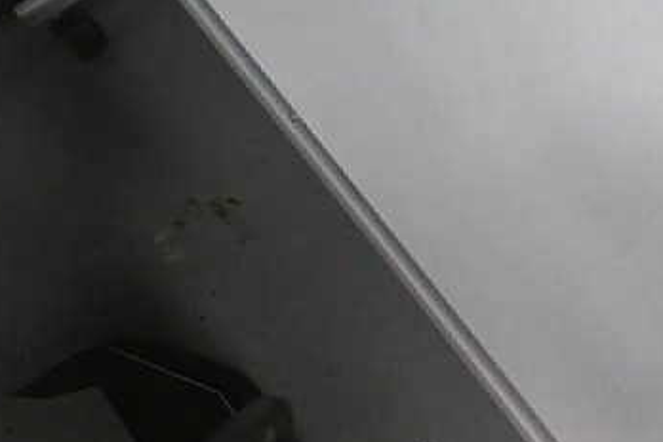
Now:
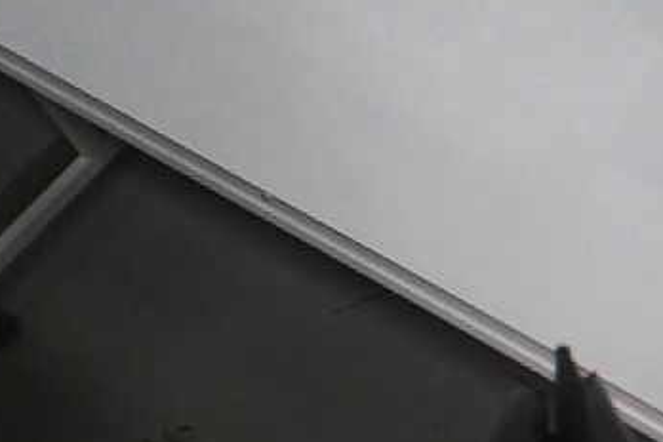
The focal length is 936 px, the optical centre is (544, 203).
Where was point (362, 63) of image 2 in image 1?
[422, 34]
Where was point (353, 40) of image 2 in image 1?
[418, 5]
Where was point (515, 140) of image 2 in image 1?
[561, 197]
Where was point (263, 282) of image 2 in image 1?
hidden
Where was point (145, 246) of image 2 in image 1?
hidden
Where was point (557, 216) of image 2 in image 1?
[581, 294]
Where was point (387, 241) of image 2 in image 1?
[402, 221]
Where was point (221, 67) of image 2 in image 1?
out of view
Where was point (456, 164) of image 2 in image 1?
[491, 187]
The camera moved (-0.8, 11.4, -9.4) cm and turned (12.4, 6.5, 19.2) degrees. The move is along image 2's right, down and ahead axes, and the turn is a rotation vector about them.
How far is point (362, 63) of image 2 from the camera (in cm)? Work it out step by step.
In image 1: (422, 34)
Lens distortion: small
Without the rotation = (422, 34) rotated by (-12.4, -6.5, -19.2) degrees = (299, 301)
Disparity in y = 301 - 63 = 238 px
Pixels from centre = 301 - 203 = 98 px
Depth = (focal length · move down - pixels from centre · move ahead) / disparity = (936 · 11.4 - 98 · (-9.4)) / 238 = (10670.4 - (-921.2)) / 238 = 11591.6 / 238 = 48.7 cm
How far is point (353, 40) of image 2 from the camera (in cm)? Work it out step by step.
In image 1: (418, 5)
Lens distortion: small
Without the rotation = (418, 5) rotated by (-12.4, -6.5, -19.2) degrees = (287, 275)
Disparity in y = 275 - 40 = 235 px
Pixels from centre = 275 - 203 = 72 px
Depth = (focal length · move down - pixels from centre · move ahead) / disparity = (936 · 11.4 - 72 · (-9.4)) / 235 = (10670.4 - (-676.8)) / 235 = 11347.2 / 235 = 48.3 cm
